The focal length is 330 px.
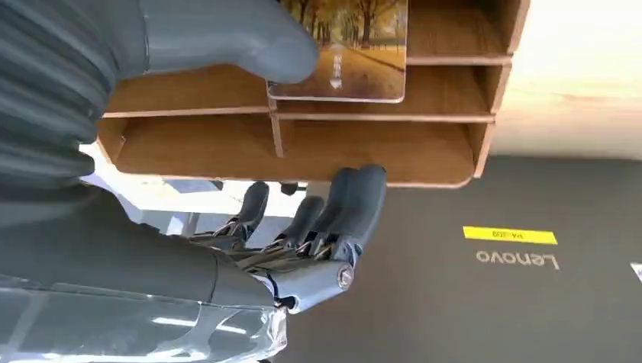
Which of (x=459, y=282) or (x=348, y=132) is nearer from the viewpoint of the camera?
(x=348, y=132)

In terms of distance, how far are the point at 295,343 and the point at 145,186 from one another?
0.416 metres

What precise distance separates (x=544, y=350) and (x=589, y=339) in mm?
33

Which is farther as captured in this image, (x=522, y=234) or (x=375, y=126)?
(x=522, y=234)

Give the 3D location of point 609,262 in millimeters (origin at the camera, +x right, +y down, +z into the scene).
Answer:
(234, 66, 265)

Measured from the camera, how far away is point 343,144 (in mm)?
172

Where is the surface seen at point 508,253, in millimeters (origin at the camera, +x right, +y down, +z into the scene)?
(158, 61, 276)

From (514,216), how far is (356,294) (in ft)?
0.555

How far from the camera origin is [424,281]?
0.865 ft

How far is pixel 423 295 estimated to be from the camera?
0.255 metres

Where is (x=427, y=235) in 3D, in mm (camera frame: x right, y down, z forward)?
(95, 48, 295)

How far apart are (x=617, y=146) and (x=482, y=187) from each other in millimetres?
140

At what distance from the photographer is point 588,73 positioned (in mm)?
256

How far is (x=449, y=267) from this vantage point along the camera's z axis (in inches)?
10.68

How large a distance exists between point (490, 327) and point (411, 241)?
8.8 centimetres

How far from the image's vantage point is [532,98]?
0.285 metres

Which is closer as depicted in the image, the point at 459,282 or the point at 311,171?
the point at 311,171

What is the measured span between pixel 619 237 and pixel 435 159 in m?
0.240

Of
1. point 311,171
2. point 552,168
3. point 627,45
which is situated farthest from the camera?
point 552,168

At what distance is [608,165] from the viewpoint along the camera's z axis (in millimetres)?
345

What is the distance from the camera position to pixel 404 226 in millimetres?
304

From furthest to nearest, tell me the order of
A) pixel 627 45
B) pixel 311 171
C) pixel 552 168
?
pixel 552 168
pixel 627 45
pixel 311 171

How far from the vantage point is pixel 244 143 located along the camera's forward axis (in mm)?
178
